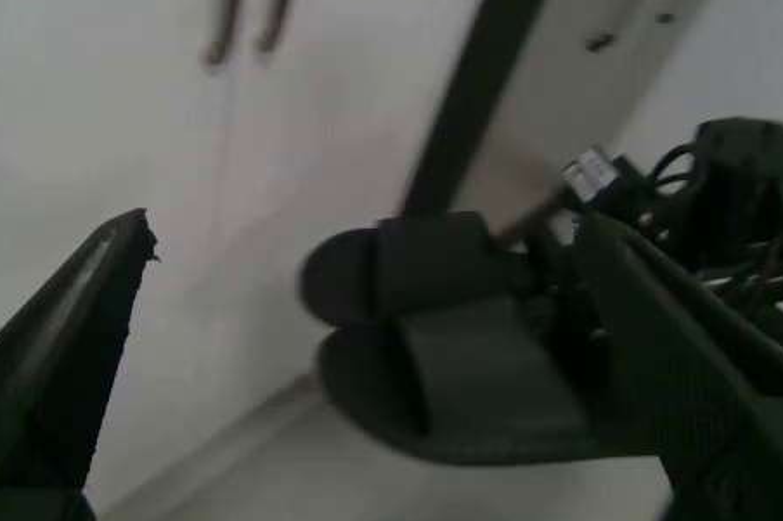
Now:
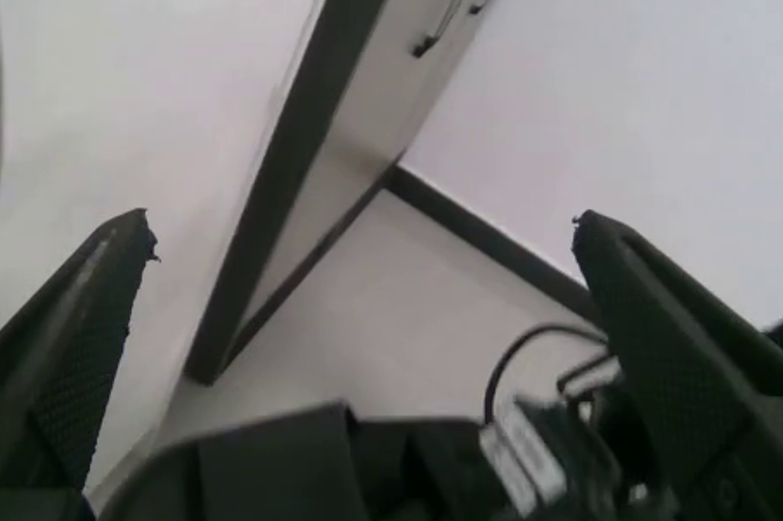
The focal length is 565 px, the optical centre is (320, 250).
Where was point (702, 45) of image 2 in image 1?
out of view
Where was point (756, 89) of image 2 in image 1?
out of view
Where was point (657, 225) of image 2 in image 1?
out of view
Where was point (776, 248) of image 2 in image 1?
out of view
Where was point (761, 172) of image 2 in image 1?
out of view
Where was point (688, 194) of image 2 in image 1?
out of view
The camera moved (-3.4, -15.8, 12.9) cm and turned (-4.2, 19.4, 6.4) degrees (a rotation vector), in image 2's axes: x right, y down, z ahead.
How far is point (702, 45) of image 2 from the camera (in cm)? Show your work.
Match in image 1: out of view, so can't triangulate
Estimated depth: about 95.3 cm
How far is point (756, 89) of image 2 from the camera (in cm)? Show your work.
Match in image 1: out of view, so can't triangulate
Estimated depth: about 95.7 cm
